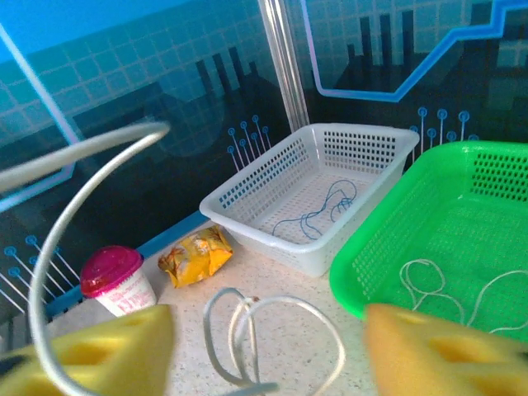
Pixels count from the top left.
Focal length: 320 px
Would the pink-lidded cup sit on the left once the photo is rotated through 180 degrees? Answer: No.
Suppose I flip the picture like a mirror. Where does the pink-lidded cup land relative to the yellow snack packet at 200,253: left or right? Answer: Right.
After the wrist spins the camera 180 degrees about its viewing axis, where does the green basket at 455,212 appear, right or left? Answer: Left.
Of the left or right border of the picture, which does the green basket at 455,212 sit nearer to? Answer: Right.
